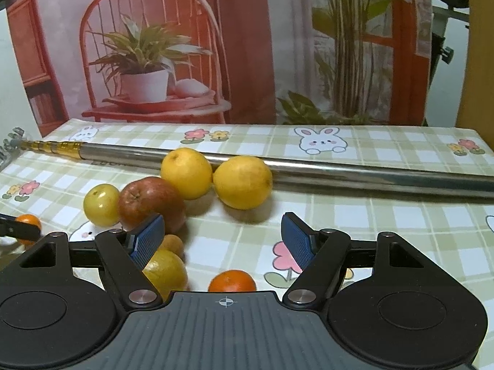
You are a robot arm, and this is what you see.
Of two statements, 'the red apple is left of the centre' and 'the red apple is right of the centre', which is true, the first or the second? the first
Name the side of the tangerine near (x=230, y=280) where the red apple is, right or left. left
Which of the tangerine near (x=230, y=280) or the red apple sits with a smaller gap to the image's lower border? the tangerine
